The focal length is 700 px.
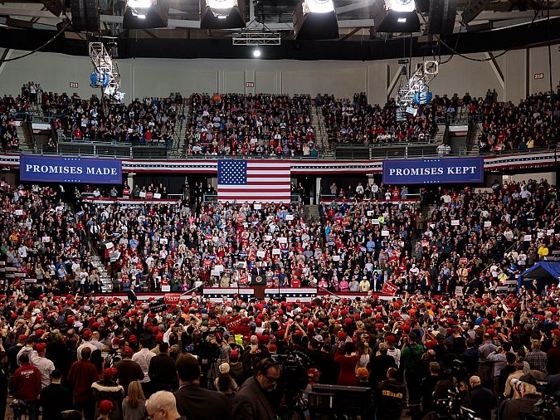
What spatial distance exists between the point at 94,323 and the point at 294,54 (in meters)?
30.5

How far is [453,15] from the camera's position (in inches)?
552

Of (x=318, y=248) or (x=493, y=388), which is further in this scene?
(x=318, y=248)

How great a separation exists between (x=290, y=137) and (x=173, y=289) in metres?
14.3

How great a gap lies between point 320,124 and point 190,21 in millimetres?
14606

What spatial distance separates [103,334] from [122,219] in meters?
22.9

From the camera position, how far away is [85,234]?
113 ft

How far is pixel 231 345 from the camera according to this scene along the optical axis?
13.1 metres

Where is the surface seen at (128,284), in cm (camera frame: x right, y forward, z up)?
(-682, 3129, -334)

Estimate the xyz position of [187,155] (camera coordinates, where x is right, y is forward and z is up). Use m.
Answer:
(-5.43, 40.77, 3.18)

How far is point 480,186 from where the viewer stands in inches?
1623

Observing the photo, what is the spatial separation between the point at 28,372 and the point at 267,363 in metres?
5.59

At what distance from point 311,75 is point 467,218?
65.5 ft

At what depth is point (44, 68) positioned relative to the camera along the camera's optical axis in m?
45.4

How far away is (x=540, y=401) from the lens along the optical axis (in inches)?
302

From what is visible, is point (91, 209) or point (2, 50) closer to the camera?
point (91, 209)

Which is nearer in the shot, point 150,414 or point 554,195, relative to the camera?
point 150,414

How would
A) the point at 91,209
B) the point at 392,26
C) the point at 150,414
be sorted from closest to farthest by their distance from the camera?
the point at 150,414, the point at 392,26, the point at 91,209

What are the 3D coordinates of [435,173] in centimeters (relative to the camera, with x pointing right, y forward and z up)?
(836, 3768, 198)

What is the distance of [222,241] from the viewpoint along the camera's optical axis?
34.9 meters

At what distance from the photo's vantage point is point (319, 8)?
1425cm

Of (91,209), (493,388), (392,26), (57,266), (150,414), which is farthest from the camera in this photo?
(91,209)

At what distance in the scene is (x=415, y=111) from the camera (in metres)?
34.5
